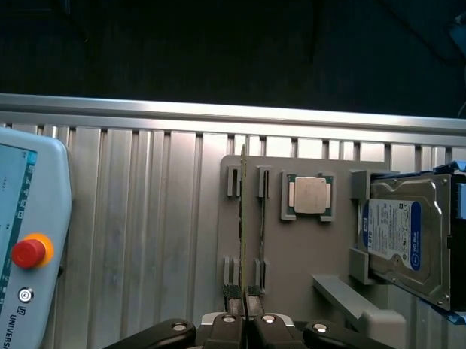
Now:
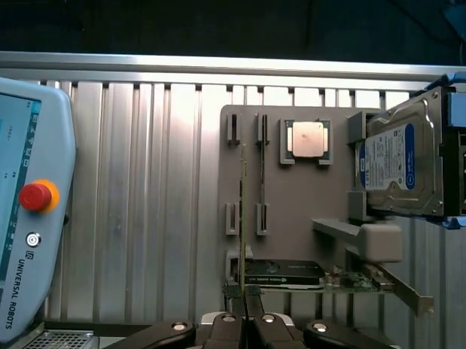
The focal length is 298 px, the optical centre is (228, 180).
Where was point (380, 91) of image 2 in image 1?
[385, 143]
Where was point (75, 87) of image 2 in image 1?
[73, 131]
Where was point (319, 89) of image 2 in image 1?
[323, 139]
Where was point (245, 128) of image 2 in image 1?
[245, 181]
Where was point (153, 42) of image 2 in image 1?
[156, 55]
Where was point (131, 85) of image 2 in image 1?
[130, 131]
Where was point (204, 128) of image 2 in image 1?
[204, 177]
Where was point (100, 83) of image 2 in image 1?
[99, 129]
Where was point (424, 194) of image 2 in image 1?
[429, 281]
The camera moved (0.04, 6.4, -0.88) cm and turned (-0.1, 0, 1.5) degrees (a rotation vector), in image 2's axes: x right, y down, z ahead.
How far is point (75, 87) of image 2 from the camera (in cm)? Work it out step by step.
Match in image 1: (73, 131)
Lens distortion: small
With the camera's turn undone = (73, 131) rotated by (0.1, 0, -1.5) degrees = (72, 135)
Shift in y = 135 - 87 = 48 px
Pixels from centre = 135 - 180 = -45 px
Depth = (focal length × move down - pixels from centre × move ahead) / shift = (298 × 6.4 - (-45) × (-0.88)) / 48 = (1907.2 - 39.6) / 48 = 1867.6 / 48 = 38.9 cm
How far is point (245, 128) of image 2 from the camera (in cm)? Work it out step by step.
Match in image 1: (245, 181)
Lens distortion: small
With the camera's turn undone = (245, 181) rotated by (0.1, 0, -1.5) degrees = (245, 180)
Shift in y = 180 - 128 = 52 px
Pixels from centre = 180 - 180 = 0 px
Depth = (focal length × move down - pixels from centre × move ahead) / shift = (298 × 6.4 - 0 × (-0.88)) / 52 = (1907.2 - 0) / 52 = 1907.2 / 52 = 36.7 cm
